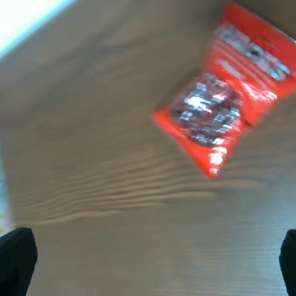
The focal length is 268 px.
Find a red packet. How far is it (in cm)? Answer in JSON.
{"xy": [236, 86], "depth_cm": 27.8}
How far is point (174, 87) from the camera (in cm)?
34.3
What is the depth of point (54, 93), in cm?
45.2
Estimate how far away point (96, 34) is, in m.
0.399
